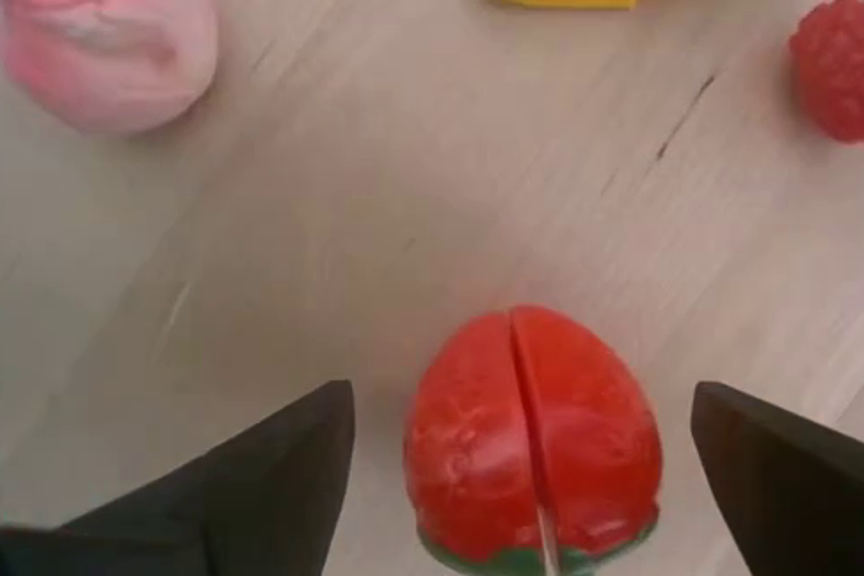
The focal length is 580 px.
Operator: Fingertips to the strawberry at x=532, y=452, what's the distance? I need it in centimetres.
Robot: ~2.5 centimetres
